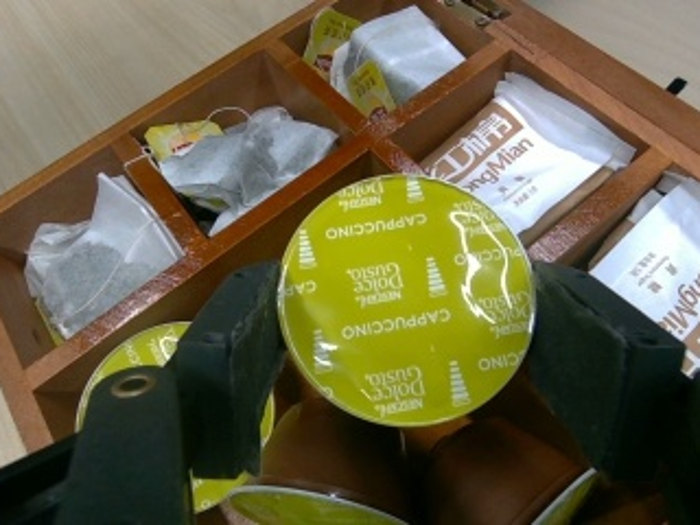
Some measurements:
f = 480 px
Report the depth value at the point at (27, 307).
approximately 6 in
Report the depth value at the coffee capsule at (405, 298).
approximately 3 in
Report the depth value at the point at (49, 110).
approximately 10 in
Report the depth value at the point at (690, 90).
approximately 8 in
